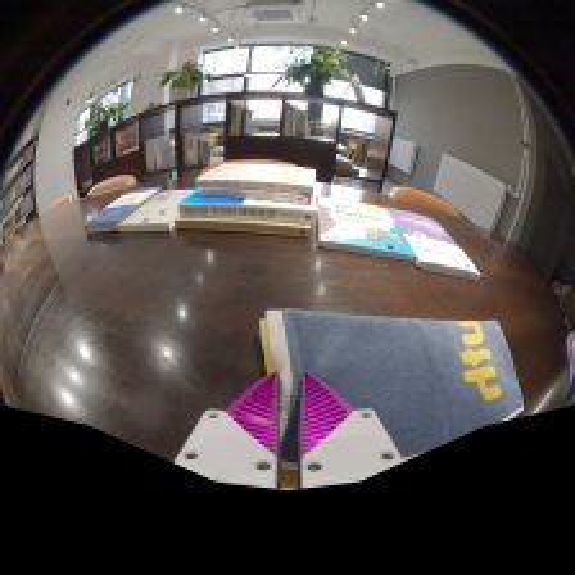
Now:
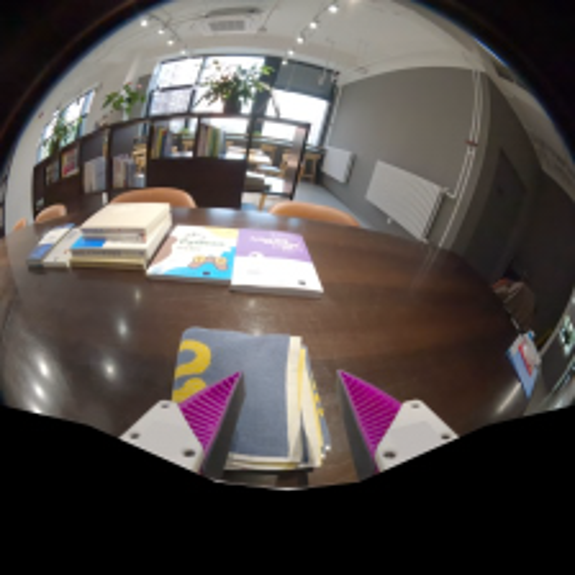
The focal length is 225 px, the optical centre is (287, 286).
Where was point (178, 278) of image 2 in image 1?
[362, 250]
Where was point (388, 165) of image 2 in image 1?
[455, 159]
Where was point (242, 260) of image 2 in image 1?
[412, 238]
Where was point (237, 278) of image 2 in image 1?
[420, 255]
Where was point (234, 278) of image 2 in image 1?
[418, 255]
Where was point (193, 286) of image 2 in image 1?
[381, 260]
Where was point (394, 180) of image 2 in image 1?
[461, 175]
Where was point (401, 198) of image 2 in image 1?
[469, 193]
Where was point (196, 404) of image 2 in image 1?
on the gripper
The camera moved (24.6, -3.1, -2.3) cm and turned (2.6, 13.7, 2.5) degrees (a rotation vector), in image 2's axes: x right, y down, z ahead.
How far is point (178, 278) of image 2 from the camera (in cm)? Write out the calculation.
In image 1: (362, 250)
Lens distortion: too large to triangulate
Depth ≈ 40.4 cm
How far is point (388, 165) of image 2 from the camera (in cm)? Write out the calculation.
In image 1: (455, 159)
Lens distortion: too large to triangulate
Depth ≈ 252.9 cm
